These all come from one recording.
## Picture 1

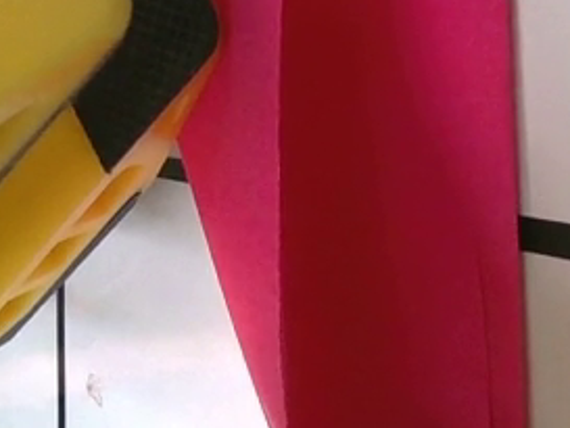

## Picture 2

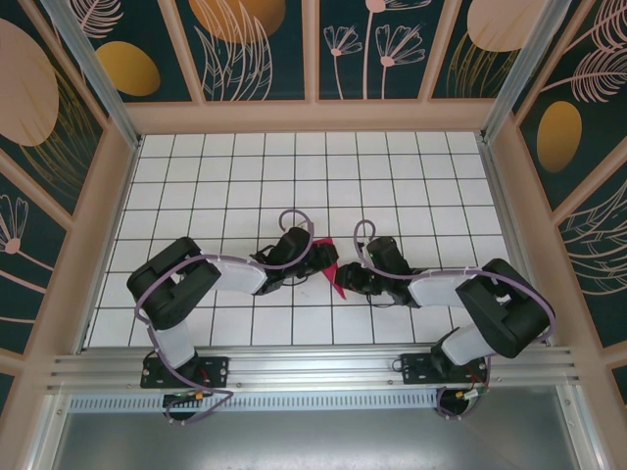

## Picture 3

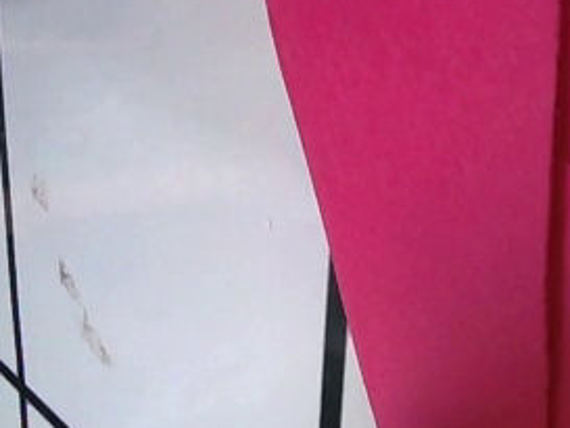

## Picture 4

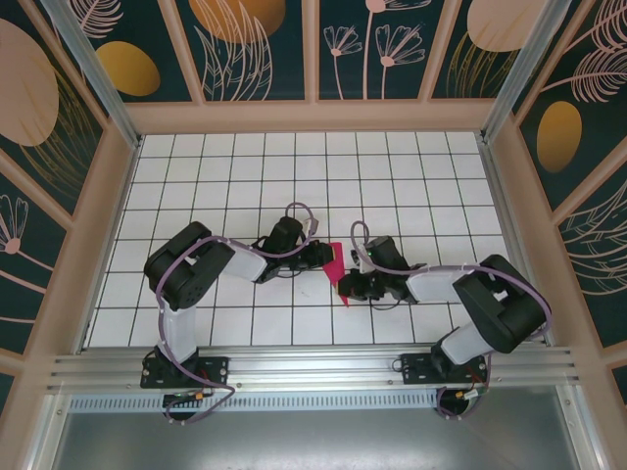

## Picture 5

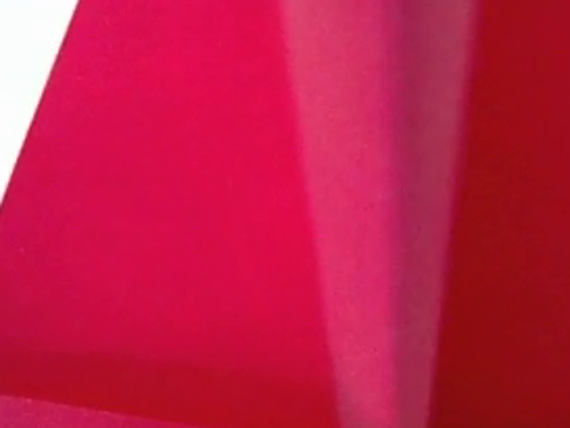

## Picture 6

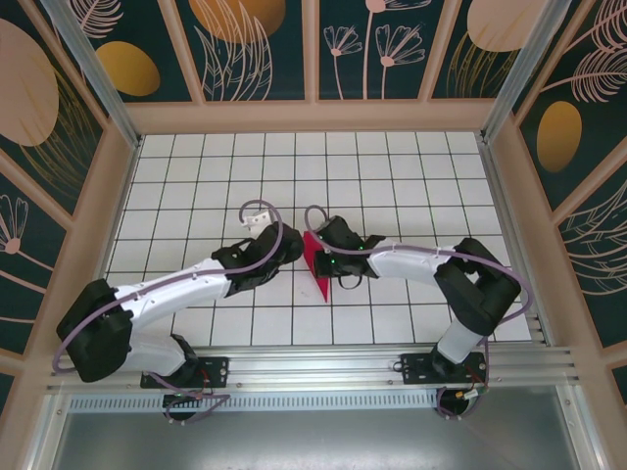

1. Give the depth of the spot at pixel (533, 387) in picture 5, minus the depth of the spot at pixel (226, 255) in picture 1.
-5.4 cm.
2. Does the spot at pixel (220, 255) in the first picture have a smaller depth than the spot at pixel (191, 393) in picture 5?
No.
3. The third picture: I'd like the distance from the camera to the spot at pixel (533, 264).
Around 7.1 cm.
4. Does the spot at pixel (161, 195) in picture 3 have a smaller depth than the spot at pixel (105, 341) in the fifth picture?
No.
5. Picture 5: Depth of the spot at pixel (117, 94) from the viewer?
Around 9.0 cm.
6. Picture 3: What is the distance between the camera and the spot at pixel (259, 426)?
Around 11.6 cm.
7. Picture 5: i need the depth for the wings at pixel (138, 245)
Around 8.7 cm.
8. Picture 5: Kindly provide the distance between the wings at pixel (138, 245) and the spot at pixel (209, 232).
Around 0.7 cm.
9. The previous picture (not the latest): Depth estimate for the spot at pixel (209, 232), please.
Around 8.6 cm.
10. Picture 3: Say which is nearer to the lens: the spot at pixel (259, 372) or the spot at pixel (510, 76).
The spot at pixel (510, 76).
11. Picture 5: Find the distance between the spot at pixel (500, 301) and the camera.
Around 8.1 cm.
